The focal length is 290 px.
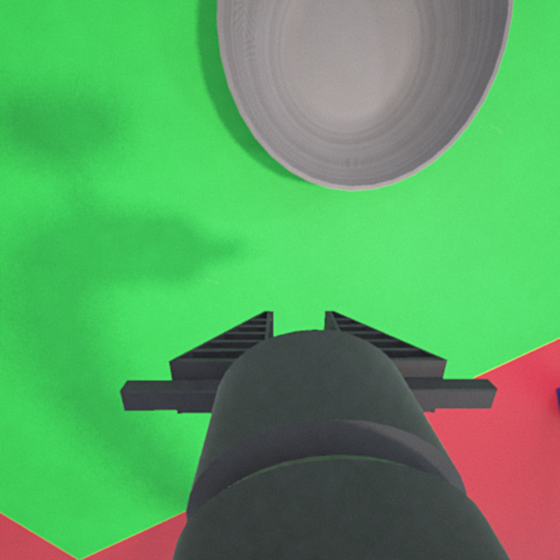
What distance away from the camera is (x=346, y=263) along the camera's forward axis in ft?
0.854

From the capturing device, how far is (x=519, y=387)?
1534 millimetres

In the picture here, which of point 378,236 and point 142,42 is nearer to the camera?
point 142,42

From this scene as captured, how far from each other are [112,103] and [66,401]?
0.269 m

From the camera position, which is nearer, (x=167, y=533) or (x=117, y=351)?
(x=117, y=351)

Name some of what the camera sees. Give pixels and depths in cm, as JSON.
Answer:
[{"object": "bowl", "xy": [360, 80], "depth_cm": 20.5}]

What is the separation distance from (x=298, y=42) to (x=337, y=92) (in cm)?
4.0

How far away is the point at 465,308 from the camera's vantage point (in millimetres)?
293

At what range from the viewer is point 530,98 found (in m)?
0.225

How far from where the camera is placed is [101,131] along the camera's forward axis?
20.3 cm

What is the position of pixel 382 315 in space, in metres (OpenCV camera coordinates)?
(0.100, 0.035, 0.285)

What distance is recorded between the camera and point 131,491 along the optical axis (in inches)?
13.40

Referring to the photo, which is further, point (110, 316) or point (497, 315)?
point (497, 315)

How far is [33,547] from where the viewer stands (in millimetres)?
1603

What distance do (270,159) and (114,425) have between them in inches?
11.85

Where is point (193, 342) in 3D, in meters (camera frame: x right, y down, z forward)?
(-0.081, 0.058, 0.274)

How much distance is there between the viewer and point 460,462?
5.641 ft

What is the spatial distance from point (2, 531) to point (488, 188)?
249.1 centimetres
